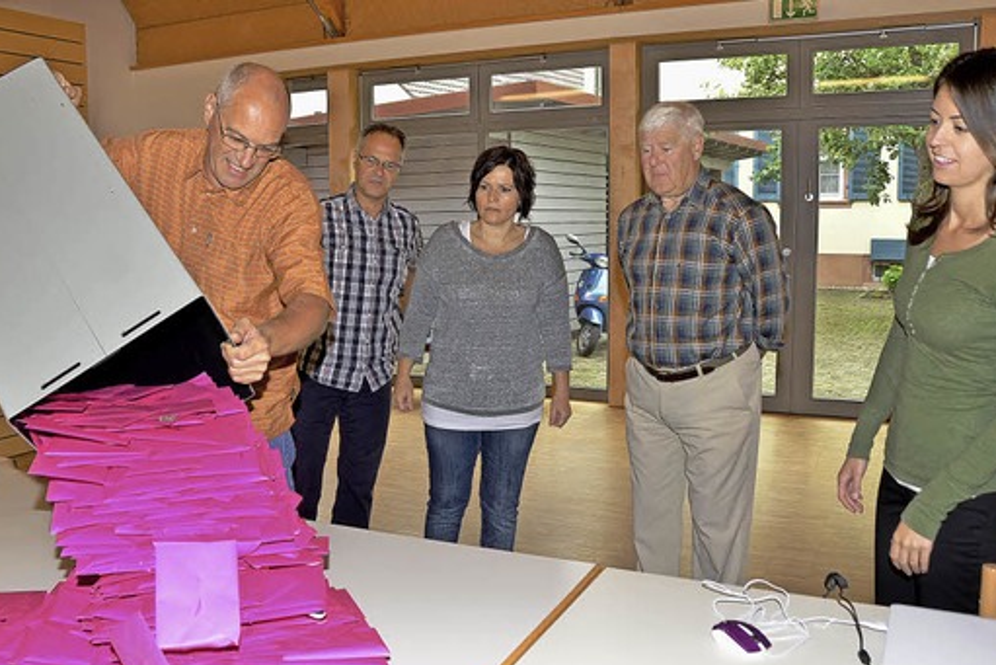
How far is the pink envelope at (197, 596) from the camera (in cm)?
133.0
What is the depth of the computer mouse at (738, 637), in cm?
154.2
